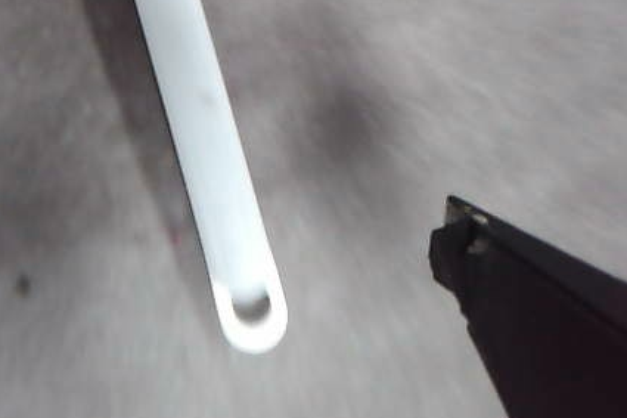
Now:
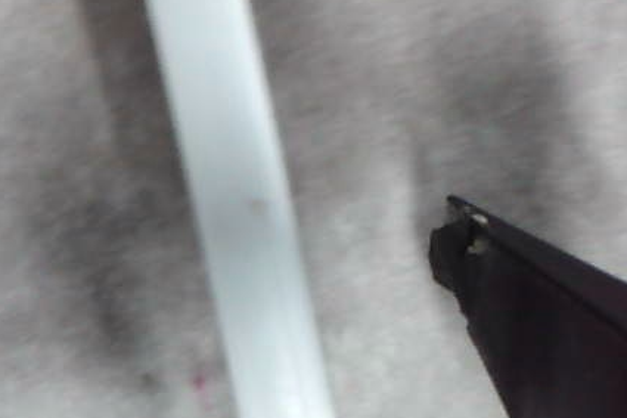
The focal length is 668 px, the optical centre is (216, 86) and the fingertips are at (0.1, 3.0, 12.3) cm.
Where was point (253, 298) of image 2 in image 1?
[210, 171]
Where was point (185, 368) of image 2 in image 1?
[164, 229]
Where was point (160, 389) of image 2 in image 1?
[147, 245]
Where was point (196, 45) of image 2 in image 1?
[159, 1]
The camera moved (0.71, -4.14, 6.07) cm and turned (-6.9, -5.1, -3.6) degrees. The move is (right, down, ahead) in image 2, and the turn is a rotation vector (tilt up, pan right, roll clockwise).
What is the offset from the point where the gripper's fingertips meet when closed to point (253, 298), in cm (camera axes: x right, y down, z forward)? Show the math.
In image 1: (210, 171)
Lens distortion: small
Corrected for the turn = (210, 171) rotated by (6.9, 5.1, 3.6) degrees = (267, 92)
Parallax in y = 92 − 298 = -206 px
Pixels from centre = 92 − 86 = 6 px
Depth = (focal length × move down − pixels from centre × move ahead) ÷ parallax = (668 × (-4.14) − 6 × 6.07) ÷ (-206) = (-2765.52 − 36.42) ÷ (-206) = -2801.94 ÷ (-206) = 13.6 cm
Right of the camera = (x − centre x) × depth ÷ focal length = (253 − 216) × 13.6 ÷ 668 = 0.8 cm
Down from the camera = (y − centre y) × depth ÷ focal length = (298 − 86) × 13.6 ÷ 668 = 4.3 cm
Offset = (right, down, depth) − fingertips = (0.8, 4.3, 13.6) − (0.1, 3.0, 12.3) = (0.7, 1.3, 1.3) cm
Between the fingers? maybe
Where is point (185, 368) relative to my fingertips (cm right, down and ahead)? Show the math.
In image 1: (164, 229)
Lens distortion: small
Corrected for the turn = (164, 229) rotated by (6.9, 5.1, 3.6) degrees = (218, 145)
Parallax in y = 145 − 368 = -223 px
Pixels from centre = 145 − 86 = 59 px
Depth = (focal length × move down − pixels from centre × move ahead) ÷ parallax = (668 × (-4.14) − 59 × 6.07) ÷ (-223) = (-2765.52 − 358.13) ÷ (-223) = -3123.65 ÷ (-223) = 14.0 cm
Right of the camera = (x − centre x) × depth ÷ focal length = (185 − 216) × 14.0 ÷ 668 = -0.6 cm
Down from the camera = (y − centre y) × depth ÷ focal length = (368 − 86) × 14.0 ÷ 668 = 5.9 cm
Offset = (right, down, depth) − fingertips = (-0.6, 5.9, 14.0) − (0.1, 3.0, 12.3) = (-0.7, 2.9, 1.7) cm
Between the fingers? no
